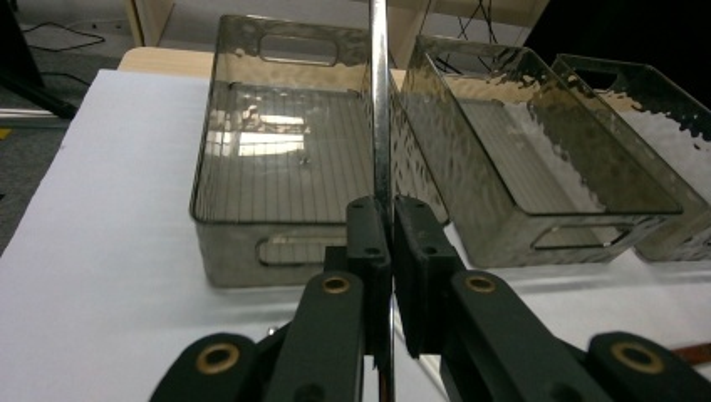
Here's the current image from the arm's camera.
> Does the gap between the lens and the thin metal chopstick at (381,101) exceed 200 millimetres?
Nope.
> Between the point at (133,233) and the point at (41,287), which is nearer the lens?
point at (41,287)
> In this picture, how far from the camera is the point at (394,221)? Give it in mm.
96
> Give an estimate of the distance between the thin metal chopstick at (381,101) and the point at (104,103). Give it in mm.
353
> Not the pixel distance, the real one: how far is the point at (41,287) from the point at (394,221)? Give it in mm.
248
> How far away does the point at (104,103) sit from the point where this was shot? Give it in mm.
348
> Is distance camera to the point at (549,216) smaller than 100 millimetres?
Nope.
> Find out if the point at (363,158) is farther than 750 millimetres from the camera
Nope.
